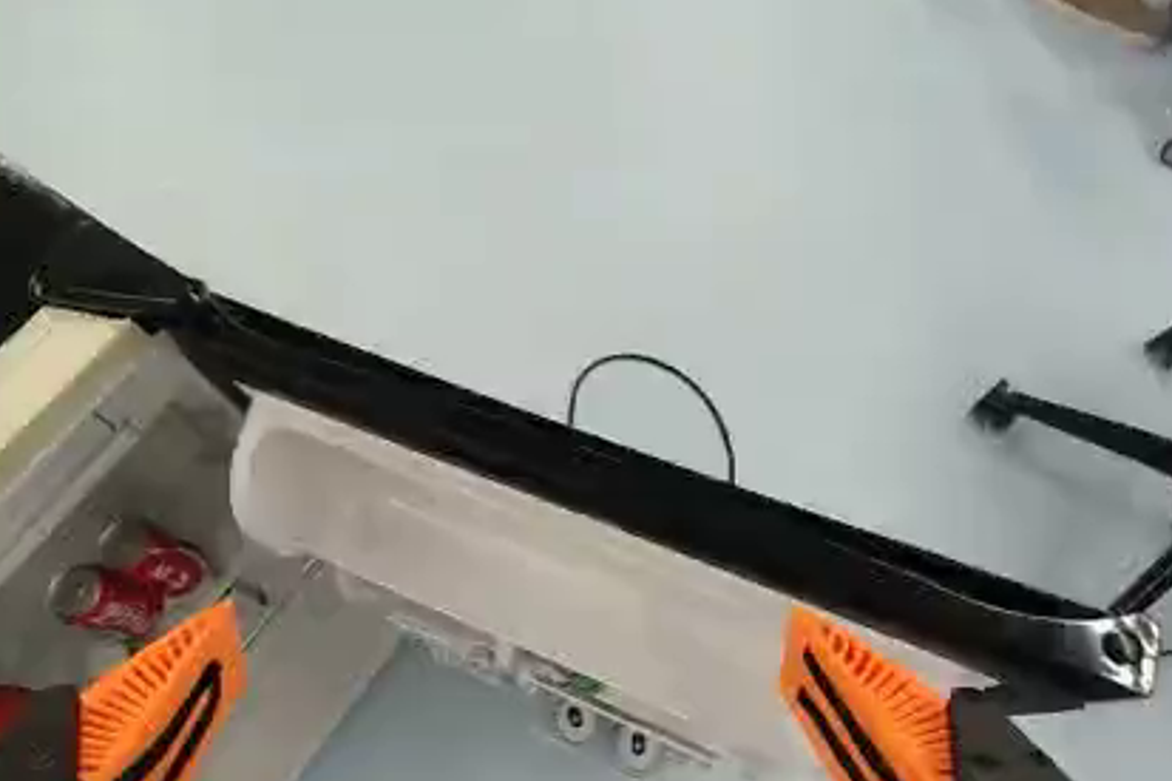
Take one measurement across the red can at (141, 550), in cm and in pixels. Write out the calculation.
Physical span ~ 10.6 cm
Endpoints: (103, 532), (203, 580)
Span in the image = sqrt((203 - 103)**2 + (580 - 532)**2) = 111 px
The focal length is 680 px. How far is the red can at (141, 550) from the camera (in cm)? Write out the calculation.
Depth = focal length * physical span / span in the image = 680 * 10.6 / 111 = 64.9 cm
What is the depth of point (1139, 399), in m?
1.141
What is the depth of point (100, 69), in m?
1.677
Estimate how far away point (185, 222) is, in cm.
146.4
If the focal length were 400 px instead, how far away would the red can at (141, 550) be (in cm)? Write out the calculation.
Depth = focal length * physical span / span in the image = 400 * 10.6 / 111 = 38.2 cm
